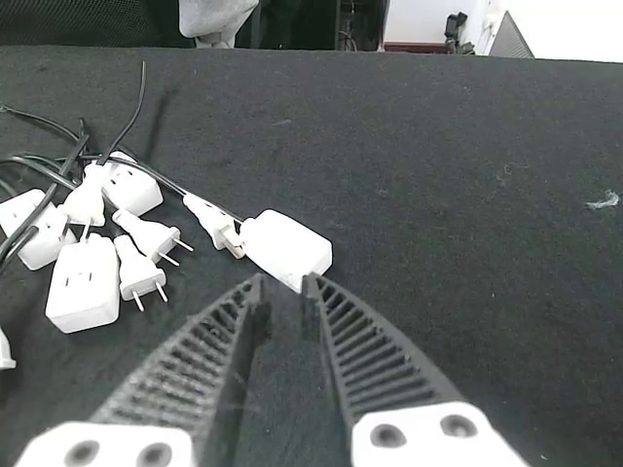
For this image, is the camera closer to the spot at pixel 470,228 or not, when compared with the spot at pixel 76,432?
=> no
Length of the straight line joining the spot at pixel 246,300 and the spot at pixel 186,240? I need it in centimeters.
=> 15.9
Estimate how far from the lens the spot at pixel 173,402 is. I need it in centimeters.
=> 8.9
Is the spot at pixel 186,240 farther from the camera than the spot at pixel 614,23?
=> no
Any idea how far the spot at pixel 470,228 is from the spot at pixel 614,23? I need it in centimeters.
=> 79.6
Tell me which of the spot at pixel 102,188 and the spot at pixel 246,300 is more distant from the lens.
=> spot at pixel 102,188
